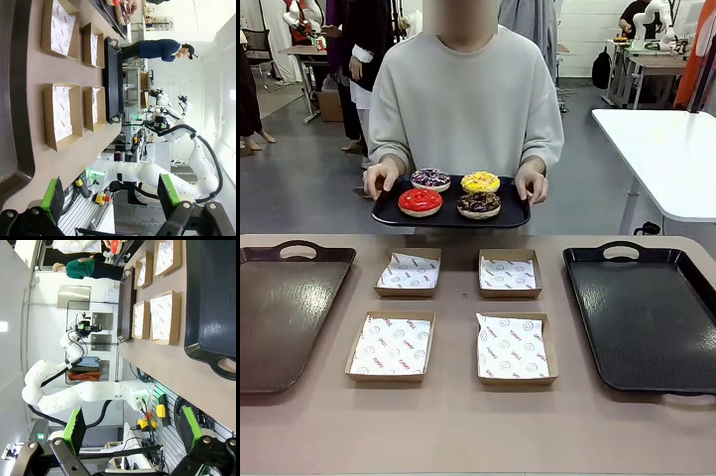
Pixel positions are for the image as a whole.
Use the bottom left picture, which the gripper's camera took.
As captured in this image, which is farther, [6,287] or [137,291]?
[6,287]

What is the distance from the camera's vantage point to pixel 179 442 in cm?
63.9

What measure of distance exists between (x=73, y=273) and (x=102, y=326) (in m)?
1.995

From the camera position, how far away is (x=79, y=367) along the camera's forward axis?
167.00 inches

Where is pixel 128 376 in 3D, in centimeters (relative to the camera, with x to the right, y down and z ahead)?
(23.8, 41.8, 403.2)

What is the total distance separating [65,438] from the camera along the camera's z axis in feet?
0.335

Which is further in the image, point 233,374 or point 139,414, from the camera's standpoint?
point 139,414

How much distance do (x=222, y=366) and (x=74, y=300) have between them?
14.623 feet

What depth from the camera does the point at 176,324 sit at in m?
0.441

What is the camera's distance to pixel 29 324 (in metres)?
4.111

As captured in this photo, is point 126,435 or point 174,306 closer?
point 174,306

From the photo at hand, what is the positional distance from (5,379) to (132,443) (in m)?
2.933

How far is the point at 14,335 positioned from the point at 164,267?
3725 mm

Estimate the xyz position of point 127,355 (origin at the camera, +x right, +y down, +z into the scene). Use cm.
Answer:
(5.2, -1.4, 93.1)

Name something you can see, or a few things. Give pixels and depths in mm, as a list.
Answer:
- black tray (235, 299): 244 mm

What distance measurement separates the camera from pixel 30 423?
417.6 centimetres

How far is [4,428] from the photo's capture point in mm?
2701

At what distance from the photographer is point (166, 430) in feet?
2.503
